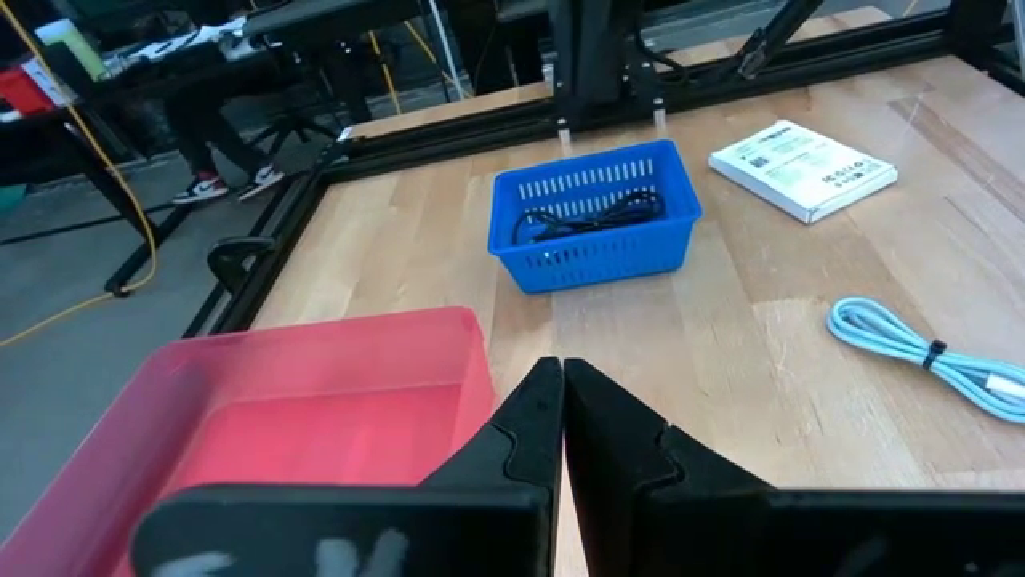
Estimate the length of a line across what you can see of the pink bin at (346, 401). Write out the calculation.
Real size ≈ 26.9 cm
Edges: (45, 492), (483, 354)
Size in pixels = √((483 - 45)² + (492 - 354)²) = 459 px
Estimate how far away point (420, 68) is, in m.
2.552
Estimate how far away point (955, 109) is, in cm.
45.9
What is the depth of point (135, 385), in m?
0.356
